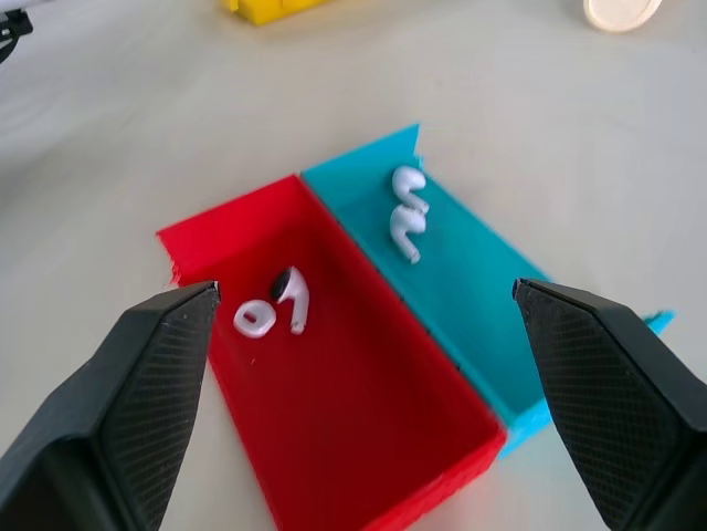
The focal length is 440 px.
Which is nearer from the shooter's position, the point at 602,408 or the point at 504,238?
the point at 602,408

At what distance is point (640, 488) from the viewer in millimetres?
61

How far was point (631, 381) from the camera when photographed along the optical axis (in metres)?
0.064

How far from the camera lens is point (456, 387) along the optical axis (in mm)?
146

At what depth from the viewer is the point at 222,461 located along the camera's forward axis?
0.516 feet

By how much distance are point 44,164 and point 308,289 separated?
9.06 inches

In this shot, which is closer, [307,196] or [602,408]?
[602,408]

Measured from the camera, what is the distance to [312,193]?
0.212 m

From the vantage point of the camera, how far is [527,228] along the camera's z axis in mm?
218

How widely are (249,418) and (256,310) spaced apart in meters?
0.050

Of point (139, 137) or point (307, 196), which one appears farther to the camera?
point (139, 137)

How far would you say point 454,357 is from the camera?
152 millimetres

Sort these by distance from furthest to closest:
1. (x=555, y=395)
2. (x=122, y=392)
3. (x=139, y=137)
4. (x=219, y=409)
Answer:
1. (x=139, y=137)
2. (x=219, y=409)
3. (x=555, y=395)
4. (x=122, y=392)

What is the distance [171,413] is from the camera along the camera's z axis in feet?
0.240

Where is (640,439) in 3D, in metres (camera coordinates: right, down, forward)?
(0.042, 0.025, 0.061)

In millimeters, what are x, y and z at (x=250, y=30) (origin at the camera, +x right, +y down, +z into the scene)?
(-92, -227, 422)

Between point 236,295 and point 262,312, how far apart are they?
2.1 centimetres

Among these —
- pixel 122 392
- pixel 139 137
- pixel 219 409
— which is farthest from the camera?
pixel 139 137

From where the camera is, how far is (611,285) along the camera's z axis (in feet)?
0.610

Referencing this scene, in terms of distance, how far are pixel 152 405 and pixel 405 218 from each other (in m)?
0.172

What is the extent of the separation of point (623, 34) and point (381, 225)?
27.5cm

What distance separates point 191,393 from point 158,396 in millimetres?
15

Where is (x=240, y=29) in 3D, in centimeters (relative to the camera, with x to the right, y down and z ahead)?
(-10.2, -23.0, 42.4)
